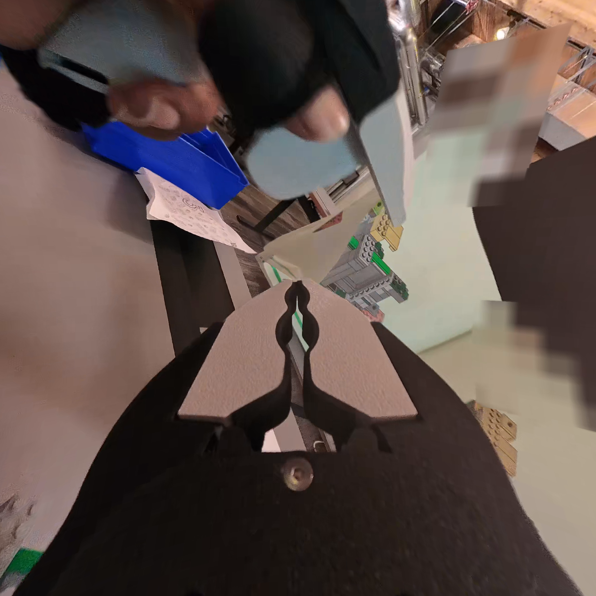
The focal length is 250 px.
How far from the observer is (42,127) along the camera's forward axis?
14.43 inches

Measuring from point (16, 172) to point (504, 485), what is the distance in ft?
1.629

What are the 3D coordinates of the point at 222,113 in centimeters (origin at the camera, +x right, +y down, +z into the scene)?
(-120.4, -294.0, 398.3)

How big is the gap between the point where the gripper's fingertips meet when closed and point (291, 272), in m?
0.132

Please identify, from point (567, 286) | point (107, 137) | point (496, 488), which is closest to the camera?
point (496, 488)

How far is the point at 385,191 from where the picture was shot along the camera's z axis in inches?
3.86

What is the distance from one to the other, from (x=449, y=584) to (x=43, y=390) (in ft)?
1.000

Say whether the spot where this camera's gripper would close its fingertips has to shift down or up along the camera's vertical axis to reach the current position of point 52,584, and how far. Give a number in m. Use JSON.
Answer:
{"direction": "down", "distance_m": 0.054}

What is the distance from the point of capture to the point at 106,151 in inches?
16.08

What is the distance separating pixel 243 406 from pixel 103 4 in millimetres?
127

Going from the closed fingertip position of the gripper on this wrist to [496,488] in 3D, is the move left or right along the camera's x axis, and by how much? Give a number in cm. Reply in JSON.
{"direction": "right", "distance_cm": 4.0}

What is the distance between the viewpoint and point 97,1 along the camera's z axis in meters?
0.075

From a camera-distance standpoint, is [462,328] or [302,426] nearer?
[462,328]

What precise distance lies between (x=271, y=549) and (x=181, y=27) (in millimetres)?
142

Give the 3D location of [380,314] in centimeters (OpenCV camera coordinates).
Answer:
(7.6, 1.5, 23.0)

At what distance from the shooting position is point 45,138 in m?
0.361

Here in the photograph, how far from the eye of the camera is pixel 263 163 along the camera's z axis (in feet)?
0.306

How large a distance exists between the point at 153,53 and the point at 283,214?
3905 millimetres

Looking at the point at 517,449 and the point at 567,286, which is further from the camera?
the point at 567,286

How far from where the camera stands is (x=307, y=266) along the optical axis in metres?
0.273

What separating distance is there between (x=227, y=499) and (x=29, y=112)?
1.911 ft

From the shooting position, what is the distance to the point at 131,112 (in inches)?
3.89

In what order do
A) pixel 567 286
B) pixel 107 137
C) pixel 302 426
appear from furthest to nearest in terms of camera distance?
1. pixel 302 426
2. pixel 107 137
3. pixel 567 286

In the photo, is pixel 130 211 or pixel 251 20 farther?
pixel 130 211

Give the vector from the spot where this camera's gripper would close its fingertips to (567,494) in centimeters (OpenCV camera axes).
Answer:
(19.0, 14.8, 3.3)

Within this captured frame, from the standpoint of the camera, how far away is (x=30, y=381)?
215 millimetres

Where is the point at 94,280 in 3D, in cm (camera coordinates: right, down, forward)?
(-24.7, -2.1, 30.5)
